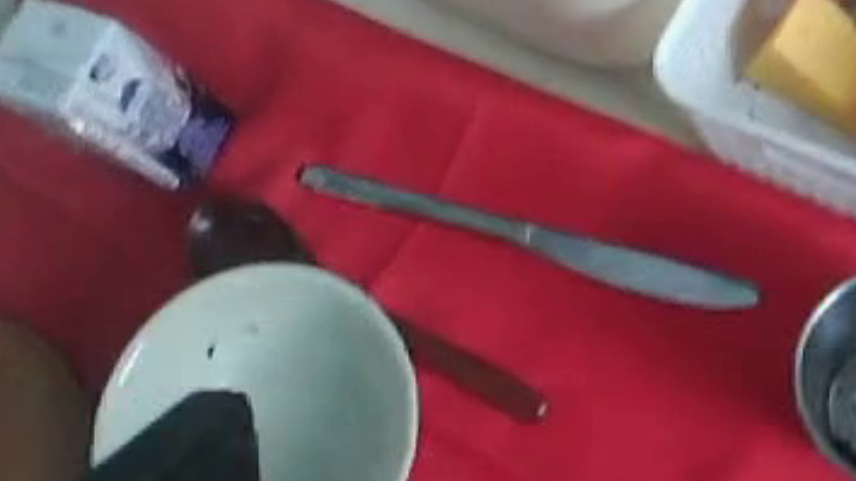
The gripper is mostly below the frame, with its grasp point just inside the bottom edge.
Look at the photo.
Tell me how far the end effector's fingertips are from the yellow cheese wedge. Answer in a sentence.
The Euclidean distance from the gripper fingertips to the yellow cheese wedge is 374 millimeters.
